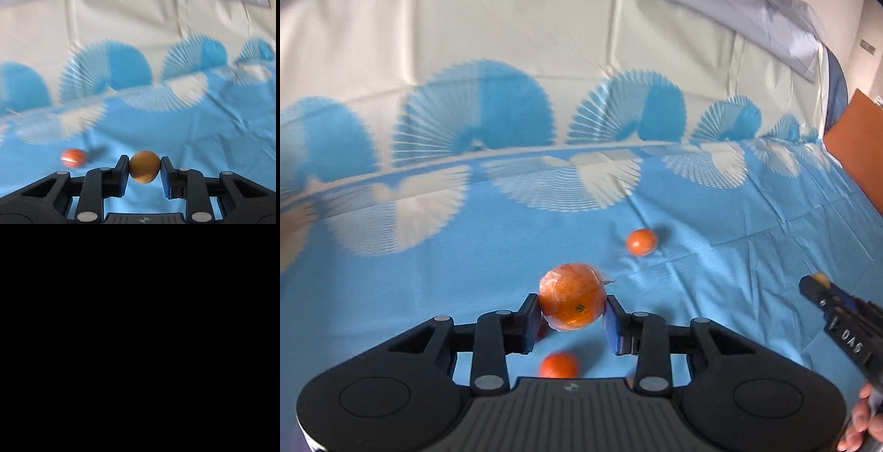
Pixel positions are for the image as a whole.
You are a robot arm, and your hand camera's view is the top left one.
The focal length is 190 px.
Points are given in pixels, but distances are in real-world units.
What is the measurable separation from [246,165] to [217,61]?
41.2cm

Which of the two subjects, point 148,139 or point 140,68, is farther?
point 140,68

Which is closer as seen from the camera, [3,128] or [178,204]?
[178,204]

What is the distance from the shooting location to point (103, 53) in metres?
0.486

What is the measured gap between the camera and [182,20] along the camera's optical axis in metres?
0.521

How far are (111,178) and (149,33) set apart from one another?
48.0 centimetres

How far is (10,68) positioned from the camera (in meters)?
0.421

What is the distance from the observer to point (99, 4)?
44.5 cm

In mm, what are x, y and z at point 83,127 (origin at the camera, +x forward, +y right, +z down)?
(413, -121, 33)

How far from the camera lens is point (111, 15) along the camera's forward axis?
0.462 meters

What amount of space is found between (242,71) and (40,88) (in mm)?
608

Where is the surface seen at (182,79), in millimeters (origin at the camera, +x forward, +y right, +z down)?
(532, 124, -91)

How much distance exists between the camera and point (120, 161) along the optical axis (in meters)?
0.123

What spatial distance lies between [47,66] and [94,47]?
0.129 meters

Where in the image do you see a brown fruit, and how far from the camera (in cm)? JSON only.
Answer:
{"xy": [145, 166], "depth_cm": 12.5}

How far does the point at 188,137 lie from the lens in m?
0.347

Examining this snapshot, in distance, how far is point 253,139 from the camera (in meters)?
0.317

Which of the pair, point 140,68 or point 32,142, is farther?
point 140,68
